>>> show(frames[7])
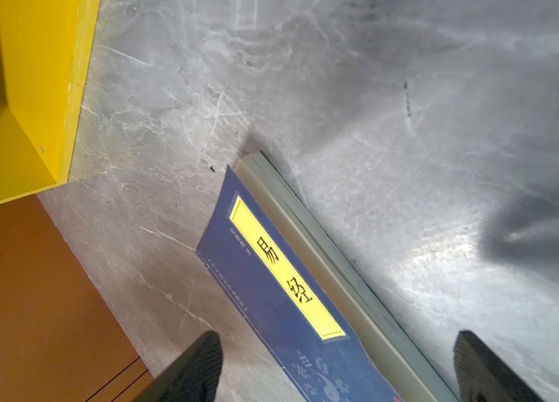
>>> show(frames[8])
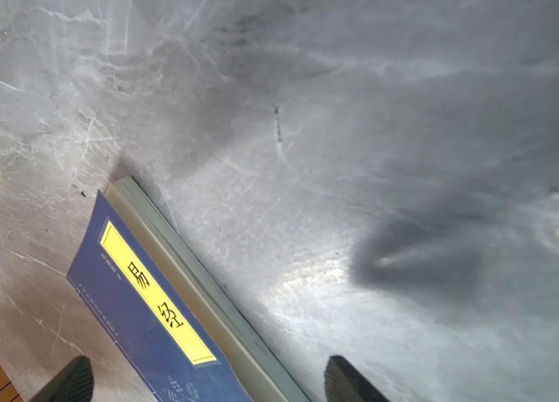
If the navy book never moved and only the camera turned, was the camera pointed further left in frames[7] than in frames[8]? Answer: Yes
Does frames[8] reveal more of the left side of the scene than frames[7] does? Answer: No
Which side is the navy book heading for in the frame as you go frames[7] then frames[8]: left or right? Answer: Left
